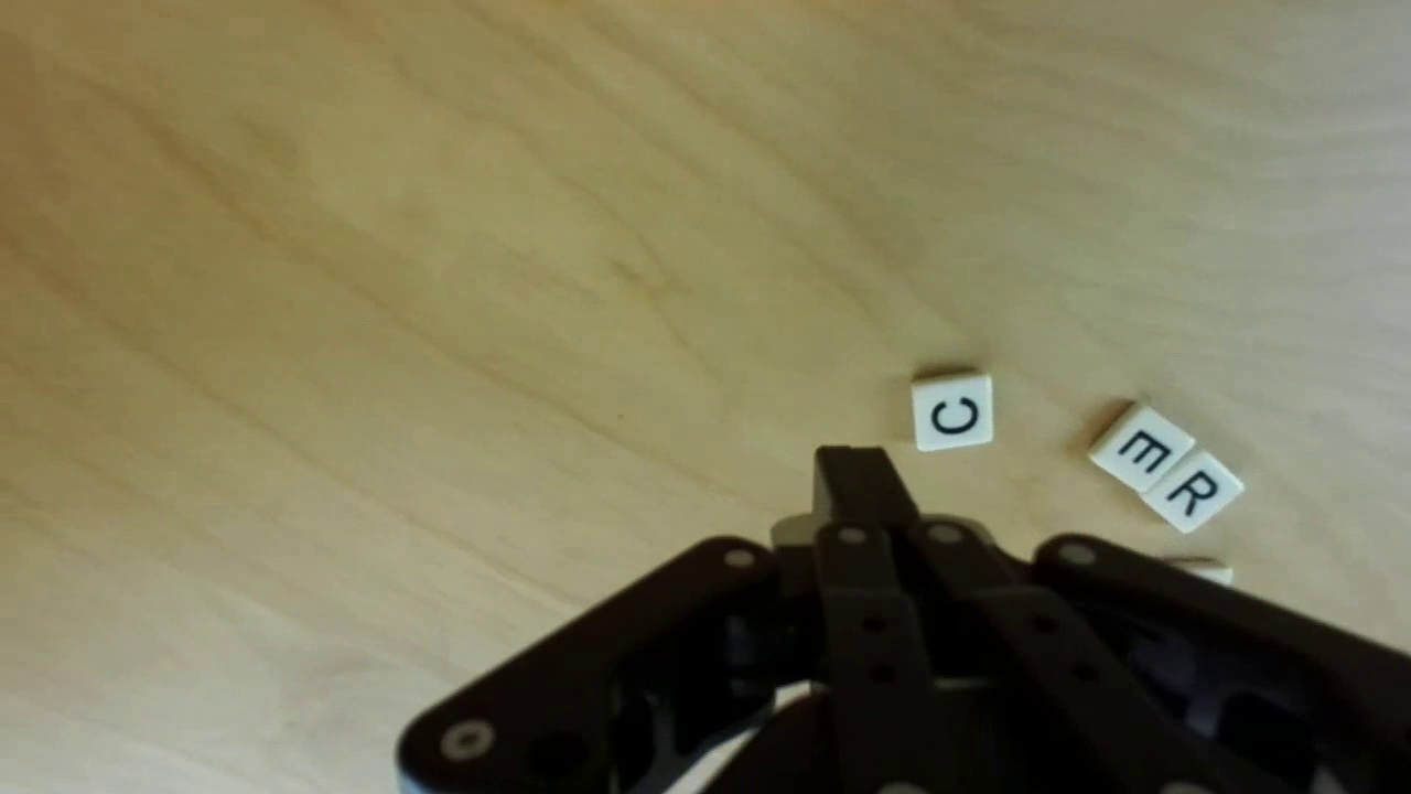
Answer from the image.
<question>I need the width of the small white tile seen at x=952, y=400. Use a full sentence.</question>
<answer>The breadth of the small white tile seen at x=952, y=400 is about 0.019 meters.</answer>
